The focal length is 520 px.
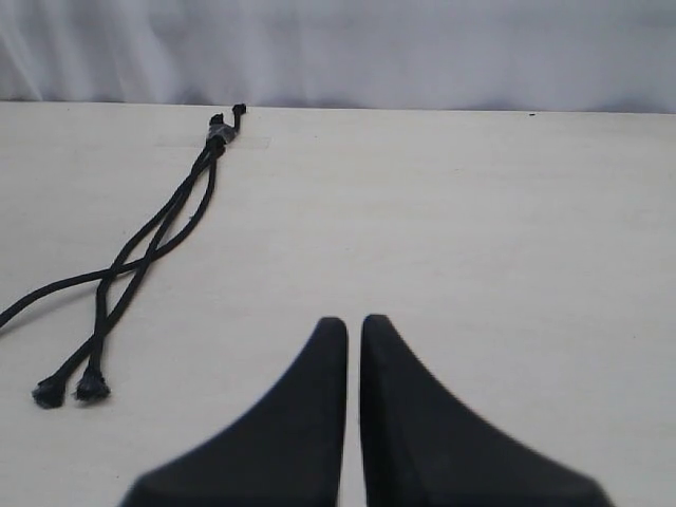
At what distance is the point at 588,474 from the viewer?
28.2 centimetres

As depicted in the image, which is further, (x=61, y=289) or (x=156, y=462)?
(x=61, y=289)

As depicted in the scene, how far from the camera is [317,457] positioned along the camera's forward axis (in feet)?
0.20

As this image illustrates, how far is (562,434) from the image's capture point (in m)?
0.30

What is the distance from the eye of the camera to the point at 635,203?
495mm

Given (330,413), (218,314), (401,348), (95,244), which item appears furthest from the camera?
(95,244)

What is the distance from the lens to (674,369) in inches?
13.27

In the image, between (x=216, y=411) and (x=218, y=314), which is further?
(x=218, y=314)

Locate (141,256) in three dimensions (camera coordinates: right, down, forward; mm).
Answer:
(-170, 19, 454)

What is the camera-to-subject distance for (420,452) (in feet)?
0.21

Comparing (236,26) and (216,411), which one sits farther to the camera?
(236,26)

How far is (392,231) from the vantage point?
1.543ft

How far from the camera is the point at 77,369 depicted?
13.95 inches

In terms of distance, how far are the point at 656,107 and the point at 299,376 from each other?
2.366 feet

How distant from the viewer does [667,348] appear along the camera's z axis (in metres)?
0.35

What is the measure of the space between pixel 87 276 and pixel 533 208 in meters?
0.40

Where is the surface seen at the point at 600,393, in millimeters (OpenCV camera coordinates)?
(163, 98, 324)

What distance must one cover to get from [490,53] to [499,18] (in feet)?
0.13

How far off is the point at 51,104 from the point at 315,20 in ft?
1.34

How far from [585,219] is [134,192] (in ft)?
1.45

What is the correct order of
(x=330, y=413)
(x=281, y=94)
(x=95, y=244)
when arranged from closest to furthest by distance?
(x=330, y=413)
(x=95, y=244)
(x=281, y=94)

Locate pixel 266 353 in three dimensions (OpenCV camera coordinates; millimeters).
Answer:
(-48, 82, 360)

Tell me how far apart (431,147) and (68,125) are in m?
0.48
